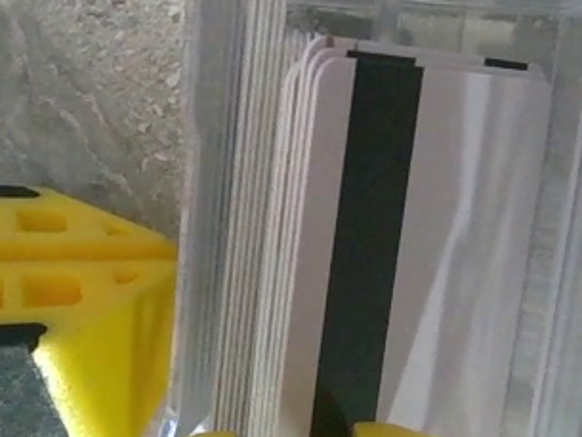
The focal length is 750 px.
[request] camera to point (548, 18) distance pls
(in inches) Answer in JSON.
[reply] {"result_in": 5.1}
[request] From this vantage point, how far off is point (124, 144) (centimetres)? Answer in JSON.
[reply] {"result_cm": 17.4}
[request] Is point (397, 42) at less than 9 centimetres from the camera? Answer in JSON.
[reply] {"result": false}
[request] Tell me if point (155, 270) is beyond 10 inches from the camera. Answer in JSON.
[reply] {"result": false}
